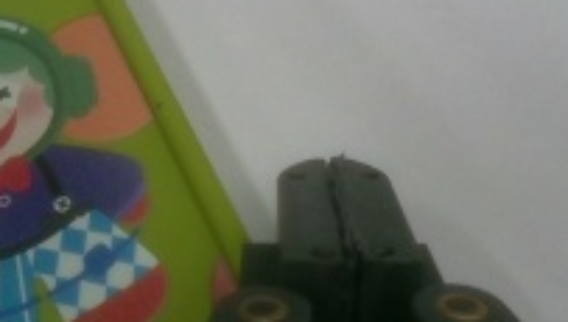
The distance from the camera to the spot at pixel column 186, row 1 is 0.145 meters.
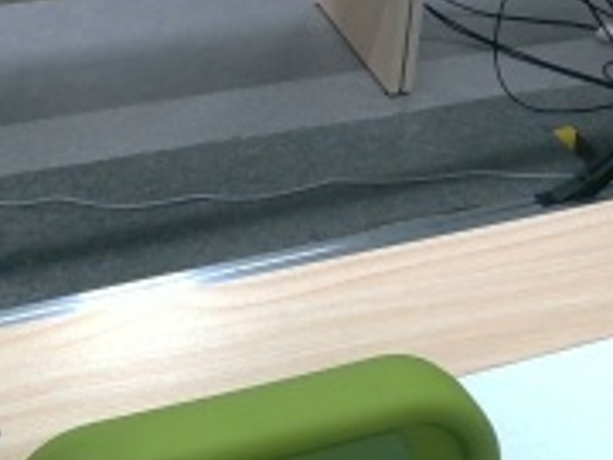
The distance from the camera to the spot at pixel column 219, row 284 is 0.356 meters.
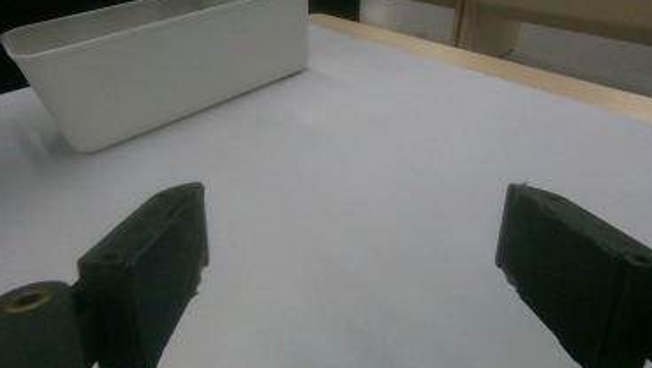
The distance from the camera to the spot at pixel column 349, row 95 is 0.395 meters.
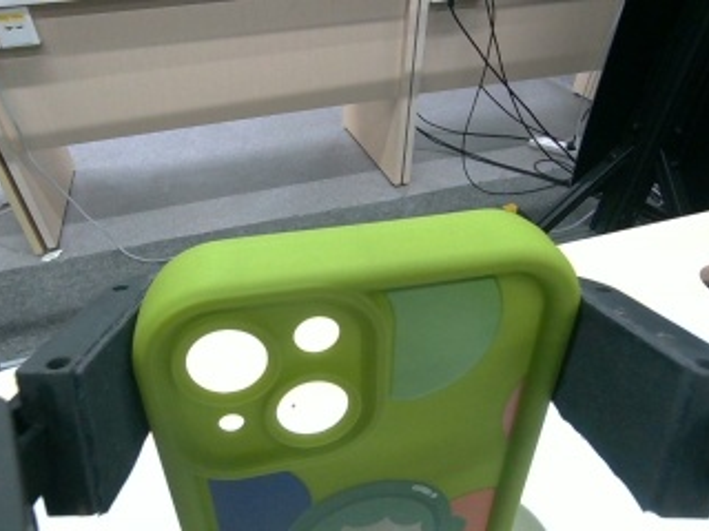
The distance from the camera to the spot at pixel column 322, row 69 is 1.420 meters.
